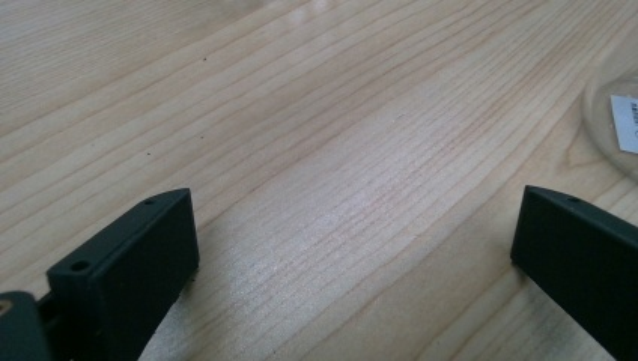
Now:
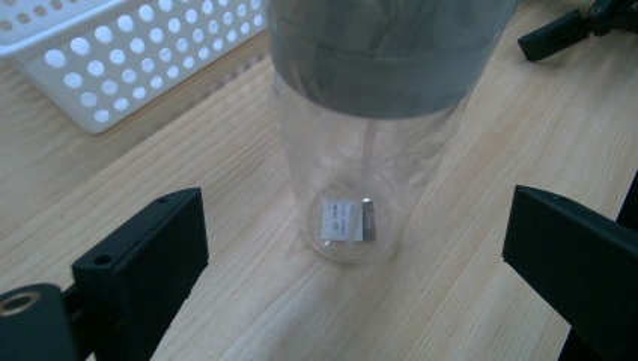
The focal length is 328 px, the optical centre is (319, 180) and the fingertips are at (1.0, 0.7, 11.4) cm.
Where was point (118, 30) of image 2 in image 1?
out of view
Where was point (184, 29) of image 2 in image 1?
out of view
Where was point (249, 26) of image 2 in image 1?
out of view
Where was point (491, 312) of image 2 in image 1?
out of view
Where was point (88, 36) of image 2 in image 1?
out of view
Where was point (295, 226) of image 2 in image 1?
[568, 126]
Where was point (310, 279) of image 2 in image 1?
[610, 209]
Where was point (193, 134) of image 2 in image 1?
out of view
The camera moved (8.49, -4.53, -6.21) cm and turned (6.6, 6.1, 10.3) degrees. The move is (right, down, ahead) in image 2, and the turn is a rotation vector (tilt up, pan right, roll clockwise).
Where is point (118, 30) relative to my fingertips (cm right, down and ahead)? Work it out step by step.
Match in image 1: out of view, so can't triangulate
Depth ≈ 19.0 cm
Right of the camera ≈ -11.8 cm
Down from the camera ≈ -8.8 cm
From the fingertips = (right, down, depth) − fingertips = (-11.8, -8.8, 19.0) − (1.0, 0.7, 11.4) = (-12.8, -9.5, 7.6) cm
Would closing now pinch that exact spot? no
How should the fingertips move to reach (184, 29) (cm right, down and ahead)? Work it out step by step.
Match in image 1: out of view, so can't triangulate
Depth ≈ 22.2 cm
Right of the camera ≈ -9.2 cm
Down from the camera ≈ -10.4 cm
From the fingertips = (right, down, depth) − fingertips = (-9.2, -10.4, 22.2) − (1.0, 0.7, 11.4) = (-10.2, -11.1, 10.8) cm
Would closing now pinch that exact spot? no
